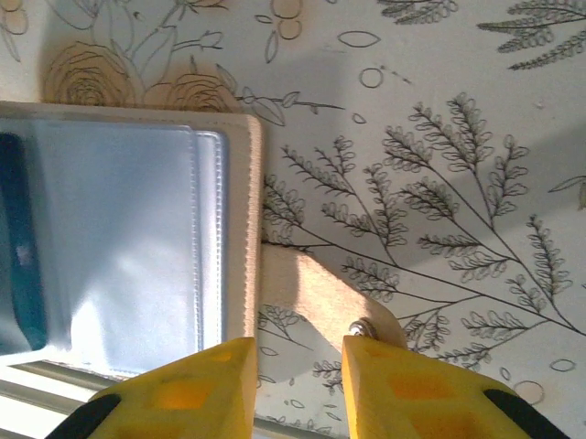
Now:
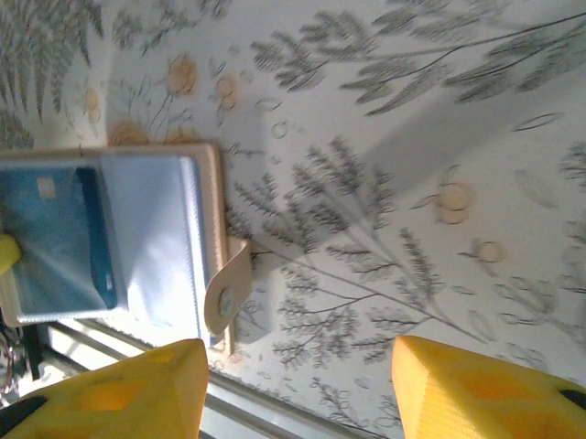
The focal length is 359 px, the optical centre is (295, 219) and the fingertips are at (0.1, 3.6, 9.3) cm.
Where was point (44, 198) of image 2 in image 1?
out of view
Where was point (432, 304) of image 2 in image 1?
[553, 305]
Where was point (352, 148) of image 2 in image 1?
[479, 111]
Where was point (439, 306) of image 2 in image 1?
[559, 308]
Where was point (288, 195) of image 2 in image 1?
[372, 168]
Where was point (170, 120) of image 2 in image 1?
[176, 46]
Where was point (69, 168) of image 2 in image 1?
out of view
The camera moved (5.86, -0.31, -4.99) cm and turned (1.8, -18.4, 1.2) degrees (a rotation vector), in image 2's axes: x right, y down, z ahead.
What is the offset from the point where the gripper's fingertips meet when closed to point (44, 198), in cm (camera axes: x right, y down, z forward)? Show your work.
Same point in image 1: out of view, so can't triangulate
Depth ≈ 19.2 cm
Right of the camera ≈ -13.6 cm
Down from the camera ≈ -1.1 cm
Offset = (right, down, depth) - fingertips = (-13.6, -1.1, 19.2) - (0.1, 3.6, 9.3) = (-13.7, -4.7, 9.9) cm
Between the fingers? no
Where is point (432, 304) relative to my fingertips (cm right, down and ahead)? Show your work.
Same point in image 1: (553, 305)
Lens distortion: small
With the camera's turn undone = (553, 305) rotated by (-1.8, 18.4, -1.2) degrees = (799, 344)
Disparity in x = 799 - 432 = 367 px
Pixels from centre = 799 - 295 = 504 px
Depth = (focal length * move right - pixels from centre * move ahead) / disparity = (359 * 5.86 - 504 * (-4.99)) / 367 = (2103.74 - (-2514.96)) / 367 = 4618.7 / 367 = 12.6 cm
Right of the camera = (x - centre x) * depth / focal length = (432 - 295) * 12.6 / 359 = 4.8 cm
Down from the camera = (y - centre y) * depth / focal length = (304 - 219) * 12.6 / 359 = 3.0 cm
Offset = (right, down, depth) - fingertips = (4.8, 3.0, 12.6) - (0.1, 3.6, 9.3) = (4.7, -0.6, 3.3) cm
Between the fingers? no
